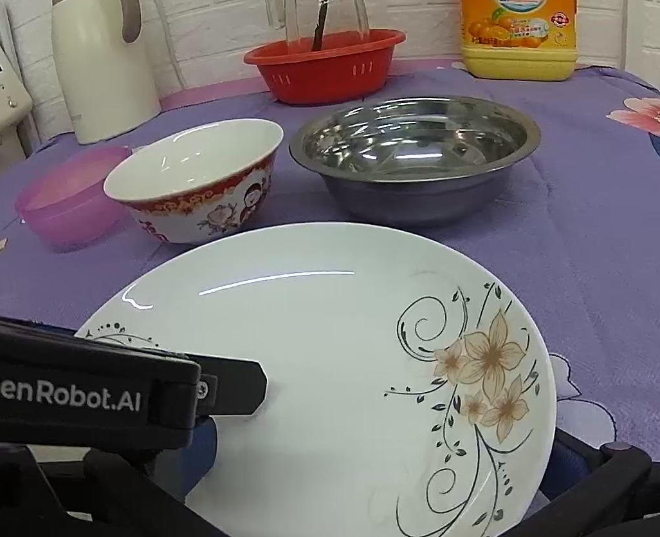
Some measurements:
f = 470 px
Determine the additional camera distance of the point at (554, 93) over the point at (190, 282). (in centimetres) Answer: 24.8 cm
distance camera the point at (309, 375)
(in centimetres) Answer: 15.8 cm
What's the range from the camera to the point at (76, 75) (centimetres)? Answer: 51.9 cm
What's the camera depth reading for the point at (256, 345) (centimetres)? Answer: 17.3 cm
Measure the point at (554, 93) to the point at (366, 407), straight line. (in centimetres) Answer: 43.2 cm
Could you figure out which of the point at (123, 338) and the point at (366, 407) is farther away? Answer: The point at (123, 338)
